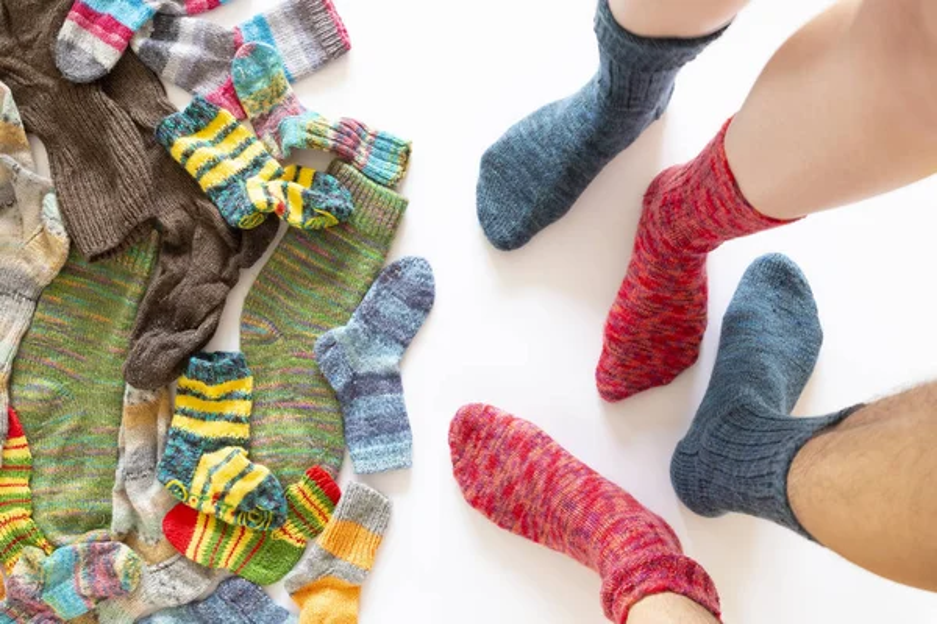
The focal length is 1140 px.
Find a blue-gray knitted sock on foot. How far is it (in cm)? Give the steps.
Pixel: (755, 401)
Edges: (730, 510), (786, 258)
Span in pixels = √((786 − 730)² + (510 − 258)²) = 258 px
Real span ≈ 22.5 cm
Distance = focal length × real span ÷ span in pixels = 1140 × 22.5 ÷ 258 = 99.4 cm
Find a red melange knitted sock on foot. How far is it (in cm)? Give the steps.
Pixel: (673, 273)
Edges: (620, 398), (726, 124)
Span in pixels = √((726 − 620)² + (398 − 124)²) = 294 px
Real span ≈ 25.6 cm
Distance = focal length × real span ÷ span in pixels = 1140 × 25.6 ÷ 294 = 99.3 cm
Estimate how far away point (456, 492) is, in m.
1.06
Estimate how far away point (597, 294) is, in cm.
106.6
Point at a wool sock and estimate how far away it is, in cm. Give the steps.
Pixel: (303, 317)
Edges: (272, 470), (356, 170)
Span in pixels = √((356 − 272)² + (470 − 170)²) = 312 px
Real span ≈ 29.2 cm
Distance = focal length × real span ÷ span in pixels = 1140 × 29.2 ÷ 312 = 106.7 cm
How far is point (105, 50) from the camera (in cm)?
104.6
